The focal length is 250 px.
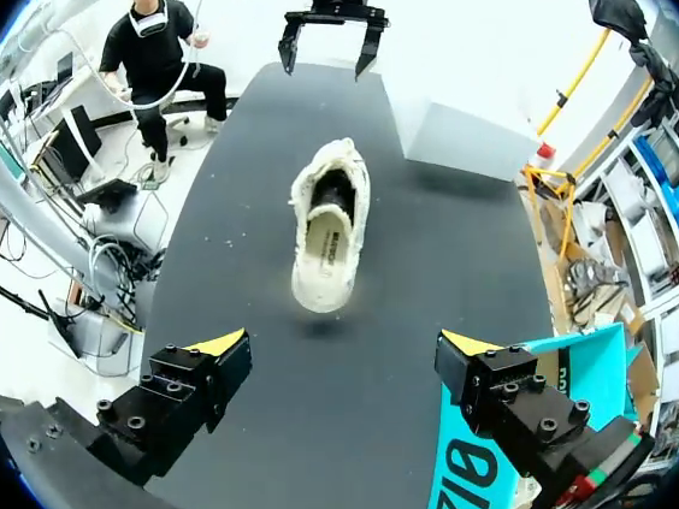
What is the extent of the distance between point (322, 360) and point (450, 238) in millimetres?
279

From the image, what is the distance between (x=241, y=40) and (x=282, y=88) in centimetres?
123.0

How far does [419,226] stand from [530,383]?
35.8cm

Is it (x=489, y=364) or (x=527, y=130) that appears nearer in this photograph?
(x=489, y=364)

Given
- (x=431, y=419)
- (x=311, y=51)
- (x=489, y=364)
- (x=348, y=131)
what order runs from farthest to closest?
(x=311, y=51) > (x=348, y=131) > (x=431, y=419) > (x=489, y=364)

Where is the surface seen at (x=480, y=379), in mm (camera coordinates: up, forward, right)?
(-41, 67, 46)

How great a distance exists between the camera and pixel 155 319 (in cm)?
27.6

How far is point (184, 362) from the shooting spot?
0.214 feet

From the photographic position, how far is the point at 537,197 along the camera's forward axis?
157.3 centimetres

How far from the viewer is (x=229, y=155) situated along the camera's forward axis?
41.0cm

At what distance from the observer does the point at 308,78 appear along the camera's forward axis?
568 millimetres

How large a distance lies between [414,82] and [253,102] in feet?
1.181

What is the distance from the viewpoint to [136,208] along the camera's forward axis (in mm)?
799

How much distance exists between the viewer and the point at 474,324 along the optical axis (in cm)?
33.4

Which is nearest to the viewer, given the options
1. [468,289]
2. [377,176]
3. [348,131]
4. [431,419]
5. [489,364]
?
[489,364]

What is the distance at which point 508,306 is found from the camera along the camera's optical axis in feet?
1.162

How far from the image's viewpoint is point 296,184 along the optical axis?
27.2 cm

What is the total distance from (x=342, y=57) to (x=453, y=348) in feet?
4.933

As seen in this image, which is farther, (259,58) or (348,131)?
(259,58)

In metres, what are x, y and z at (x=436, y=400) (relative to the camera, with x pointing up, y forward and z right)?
(-0.194, 0.280, 0.127)

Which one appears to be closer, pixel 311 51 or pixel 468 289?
pixel 468 289

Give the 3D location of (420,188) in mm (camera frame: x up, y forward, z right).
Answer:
(120, 436, 147)

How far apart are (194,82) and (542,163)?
2.637 meters
